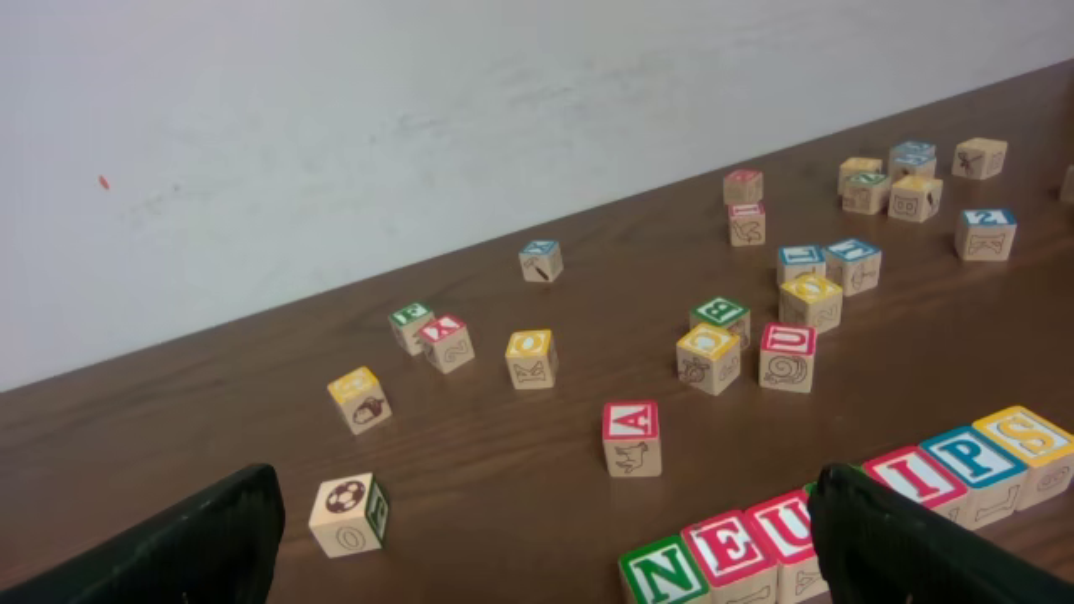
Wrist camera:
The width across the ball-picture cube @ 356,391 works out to 3 centimetres.
